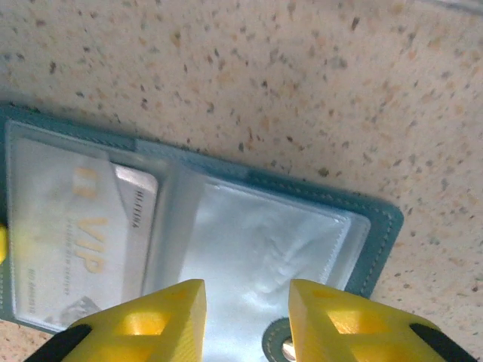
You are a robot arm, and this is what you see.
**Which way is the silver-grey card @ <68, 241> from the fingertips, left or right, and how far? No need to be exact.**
left by 8 centimetres

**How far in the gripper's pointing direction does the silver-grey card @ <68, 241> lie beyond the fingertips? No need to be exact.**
3 centimetres

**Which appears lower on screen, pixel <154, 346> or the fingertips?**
pixel <154, 346>

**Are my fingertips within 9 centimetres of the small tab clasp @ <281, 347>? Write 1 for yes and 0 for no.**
1

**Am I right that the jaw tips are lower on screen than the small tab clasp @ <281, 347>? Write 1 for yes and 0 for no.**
0

